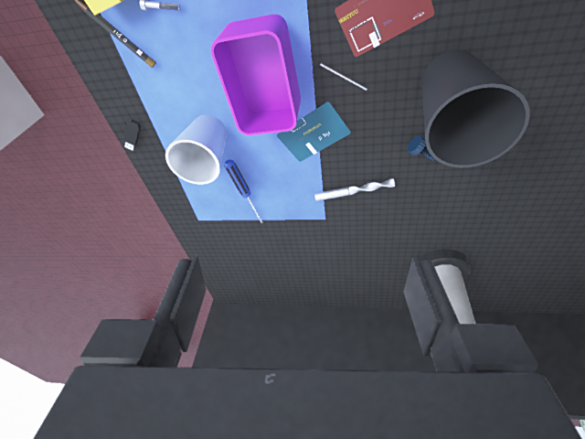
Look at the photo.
Along the camera's viewing axis, the bolt at (158, 5) is 0.349 metres out.
The surface at (505, 155) appears at a camera distance of 0.440 metres.
The image puts the bin at (259, 74) at a depth of 0.395 metres.
The surface at (527, 88) sits 0.375 metres from the camera.
Between the surface at (38, 187) and the card at (379, 20), the one closer to the camera is the card at (379, 20).
The cup at (472, 113) sits 0.362 metres from the camera.
